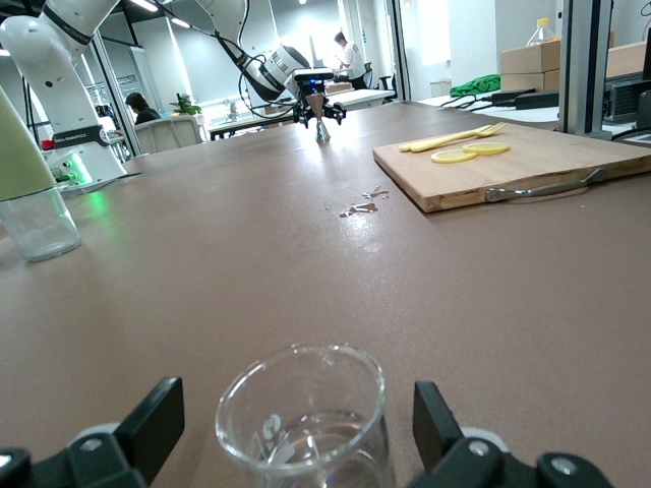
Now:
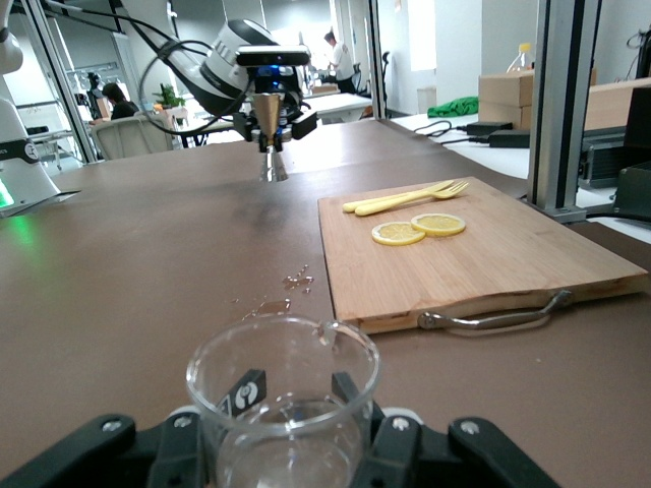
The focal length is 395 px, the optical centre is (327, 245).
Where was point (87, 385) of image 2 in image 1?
[235, 255]
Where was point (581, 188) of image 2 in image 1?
[605, 123]
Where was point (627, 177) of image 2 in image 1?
[646, 98]
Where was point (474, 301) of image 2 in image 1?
[527, 180]
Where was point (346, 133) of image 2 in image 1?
[376, 113]
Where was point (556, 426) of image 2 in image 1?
[600, 229]
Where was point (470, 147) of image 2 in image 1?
[498, 111]
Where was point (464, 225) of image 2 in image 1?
[508, 146]
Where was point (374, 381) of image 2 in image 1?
moved
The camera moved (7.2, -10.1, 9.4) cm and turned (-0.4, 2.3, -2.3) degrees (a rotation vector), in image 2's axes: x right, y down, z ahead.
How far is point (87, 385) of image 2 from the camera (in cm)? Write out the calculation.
Same point in image 1: (235, 255)
Lens distortion: small
With the camera's turn undone = (235, 255) rotated by (0.4, -2.3, 2.3) degrees = (218, 248)
Shift in y = 248 - 385 = -137 px
Pixels from centre = 248 - 245 = 3 px
Depth = (focal length * move down - pixels from centre * move ahead) / shift = (395 * (-10.1) - 3 * 9.4) / (-137) = (-3989.5 - 28.2) / (-137) = -4017.7 / (-137) = 29.3 cm
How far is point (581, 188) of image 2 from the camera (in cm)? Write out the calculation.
Same point in image 1: (605, 123)
Lens distortion: small
With the camera's turn undone = (605, 123) rotated by (0.4, -2.3, 2.3) degrees = (587, 134)
Shift in y = 134 - 188 = -54 px
Pixels from centre = 134 - 245 = -111 px
Depth = (focal length * move down - pixels from centre * move ahead) / shift = (395 * (-10.1) - (-111) * 9.4) / (-54) = (-3989.5 - (-1043.4)) / (-54) = -2946.1 / (-54) = 54.6 cm
